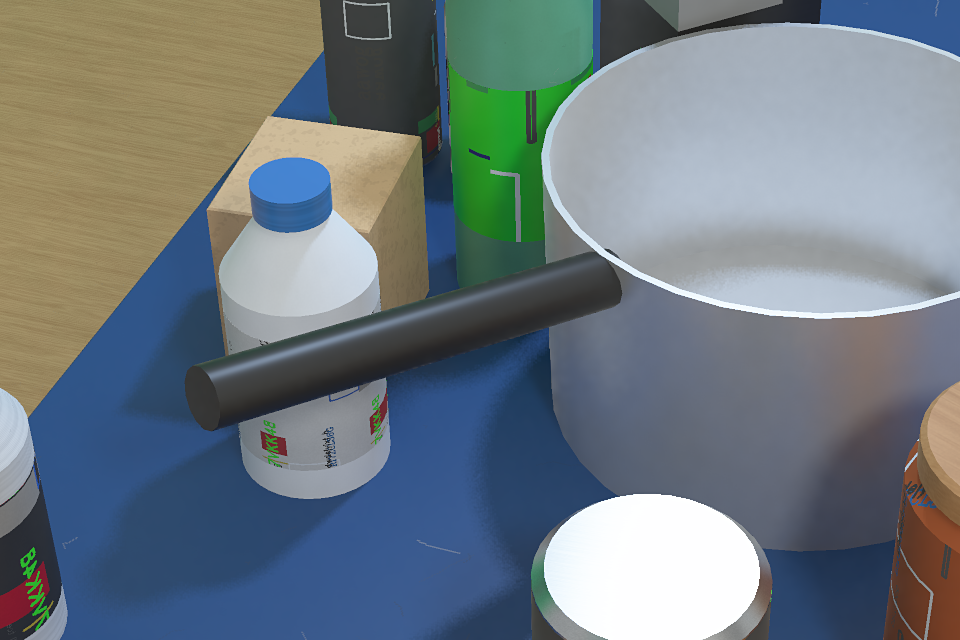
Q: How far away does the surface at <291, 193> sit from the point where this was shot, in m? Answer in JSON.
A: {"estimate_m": 0.785}
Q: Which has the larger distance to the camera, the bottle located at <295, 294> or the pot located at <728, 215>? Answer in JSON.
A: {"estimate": "pot"}
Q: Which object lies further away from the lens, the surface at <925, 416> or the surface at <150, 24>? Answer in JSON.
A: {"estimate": "surface at <150, 24>"}
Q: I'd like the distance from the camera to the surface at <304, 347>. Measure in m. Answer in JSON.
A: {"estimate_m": 0.703}
